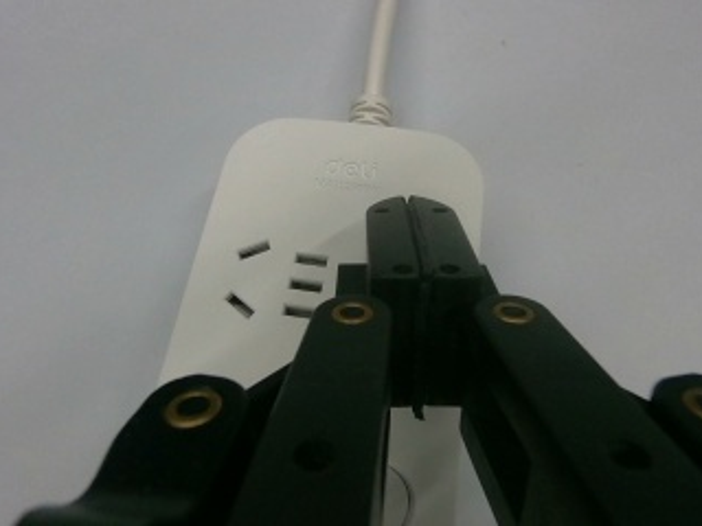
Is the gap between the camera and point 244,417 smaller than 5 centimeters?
no
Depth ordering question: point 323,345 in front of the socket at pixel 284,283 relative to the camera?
yes
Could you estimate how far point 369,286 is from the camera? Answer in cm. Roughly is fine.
9 centimeters
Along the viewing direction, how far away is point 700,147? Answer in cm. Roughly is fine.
15 centimeters
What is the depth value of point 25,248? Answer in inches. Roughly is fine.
6 inches
